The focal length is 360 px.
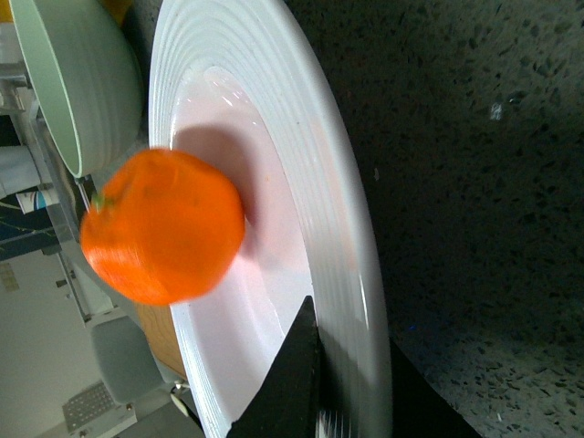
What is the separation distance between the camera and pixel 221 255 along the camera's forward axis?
15.5 cm

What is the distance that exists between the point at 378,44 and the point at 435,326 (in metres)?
0.092

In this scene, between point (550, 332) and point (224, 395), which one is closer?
point (550, 332)

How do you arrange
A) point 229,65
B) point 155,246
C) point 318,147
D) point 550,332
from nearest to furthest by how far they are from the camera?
1. point 318,147
2. point 550,332
3. point 229,65
4. point 155,246

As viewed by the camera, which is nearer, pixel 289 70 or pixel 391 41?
pixel 289 70

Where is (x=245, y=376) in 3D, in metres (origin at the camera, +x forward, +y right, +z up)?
(0.185, -0.024, -0.078)

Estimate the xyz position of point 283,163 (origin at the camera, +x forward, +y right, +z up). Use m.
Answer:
(0.081, -0.002, 0.013)

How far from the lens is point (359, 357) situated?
0.064 m

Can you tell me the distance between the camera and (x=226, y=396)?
0.611ft

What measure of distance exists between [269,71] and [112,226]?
0.098 metres

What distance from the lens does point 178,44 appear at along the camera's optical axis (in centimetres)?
13.9

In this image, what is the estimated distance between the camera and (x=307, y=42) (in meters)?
0.066

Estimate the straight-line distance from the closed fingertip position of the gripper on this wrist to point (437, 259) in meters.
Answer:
0.041

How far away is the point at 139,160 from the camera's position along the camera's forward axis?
15.2 cm

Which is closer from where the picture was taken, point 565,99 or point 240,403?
point 565,99

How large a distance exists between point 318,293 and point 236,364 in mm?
134

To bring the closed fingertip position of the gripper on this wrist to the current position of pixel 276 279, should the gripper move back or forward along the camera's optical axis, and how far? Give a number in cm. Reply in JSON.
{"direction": "forward", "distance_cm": 6.4}

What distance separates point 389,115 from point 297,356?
7.6 cm

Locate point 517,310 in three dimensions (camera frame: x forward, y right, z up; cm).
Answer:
(9.9, 6.2, -2.4)

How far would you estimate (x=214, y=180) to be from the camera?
15.9 centimetres

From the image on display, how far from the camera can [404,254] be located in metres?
0.123

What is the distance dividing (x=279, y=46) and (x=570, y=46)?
0.060 metres

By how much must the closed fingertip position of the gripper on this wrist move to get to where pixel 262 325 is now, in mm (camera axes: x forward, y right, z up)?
(83, -23, -29)

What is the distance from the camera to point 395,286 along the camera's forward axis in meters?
0.131

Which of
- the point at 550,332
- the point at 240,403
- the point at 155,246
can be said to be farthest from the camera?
the point at 240,403

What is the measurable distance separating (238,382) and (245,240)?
0.242ft

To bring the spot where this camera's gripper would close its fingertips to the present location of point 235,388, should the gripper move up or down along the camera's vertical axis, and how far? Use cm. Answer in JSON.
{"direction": "down", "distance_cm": 6.2}
